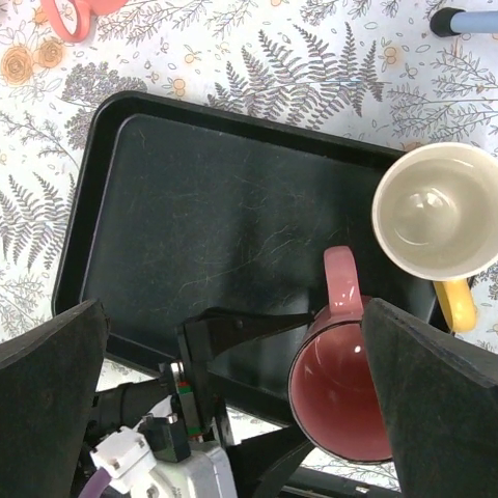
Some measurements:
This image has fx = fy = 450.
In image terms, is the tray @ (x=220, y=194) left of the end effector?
Yes
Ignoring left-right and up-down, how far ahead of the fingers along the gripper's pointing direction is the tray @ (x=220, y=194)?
21.7 cm
